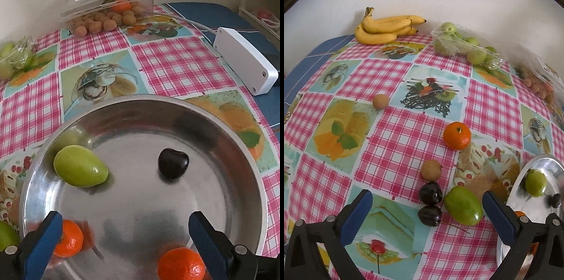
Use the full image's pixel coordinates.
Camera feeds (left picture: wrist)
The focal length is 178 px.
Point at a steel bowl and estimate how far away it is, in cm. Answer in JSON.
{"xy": [227, 128], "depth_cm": 14.8}
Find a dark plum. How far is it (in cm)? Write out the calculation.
Position in the image: (173, 163)
Opposite edges: (157, 162), (186, 170)
Size in pixels = sqrt((186 - 157)^2 + (170 - 162)^2) = 30 px
Physical size ≈ 2.8 cm
Depth = focal length * physical size / size in pixels = 178 * 2.8 / 30 = 16.6 cm
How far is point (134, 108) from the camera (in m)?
0.18
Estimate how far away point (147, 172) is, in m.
0.18
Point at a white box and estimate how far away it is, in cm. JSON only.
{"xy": [246, 62], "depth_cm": 17.4}
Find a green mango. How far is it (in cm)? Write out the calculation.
Position in the image: (80, 165)
Opposite edges: (60, 149), (97, 185)
Size in pixels = sqrt((97 - 60)^2 + (185 - 149)^2) = 52 px
Physical size ≈ 5.1 cm
Depth = focal length * physical size / size in pixels = 178 * 5.1 / 52 = 17.5 cm
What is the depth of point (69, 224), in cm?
15.5
